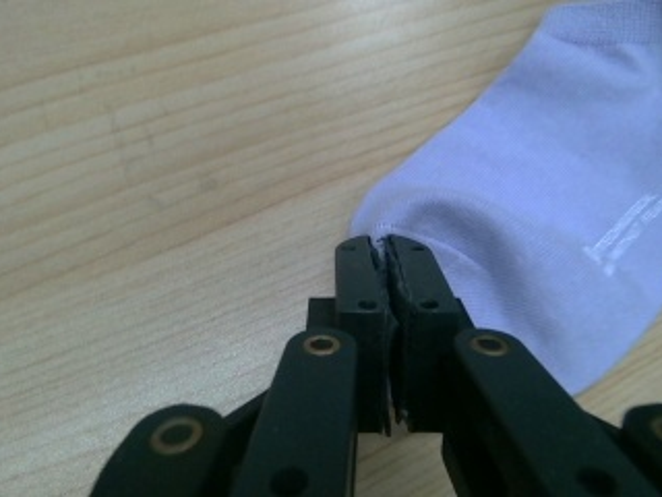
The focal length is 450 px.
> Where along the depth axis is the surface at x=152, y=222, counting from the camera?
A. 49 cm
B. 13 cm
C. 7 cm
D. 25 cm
B. 13 cm
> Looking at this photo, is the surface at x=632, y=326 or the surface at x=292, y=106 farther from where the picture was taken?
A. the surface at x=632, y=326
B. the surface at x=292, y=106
B. the surface at x=292, y=106
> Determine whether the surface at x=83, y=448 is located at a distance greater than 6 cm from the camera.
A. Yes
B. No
A. Yes
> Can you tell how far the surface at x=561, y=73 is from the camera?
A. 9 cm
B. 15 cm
B. 15 cm
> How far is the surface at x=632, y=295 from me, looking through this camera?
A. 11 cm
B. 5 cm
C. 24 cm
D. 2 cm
A. 11 cm
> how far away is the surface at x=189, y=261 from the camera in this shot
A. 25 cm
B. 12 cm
B. 12 cm
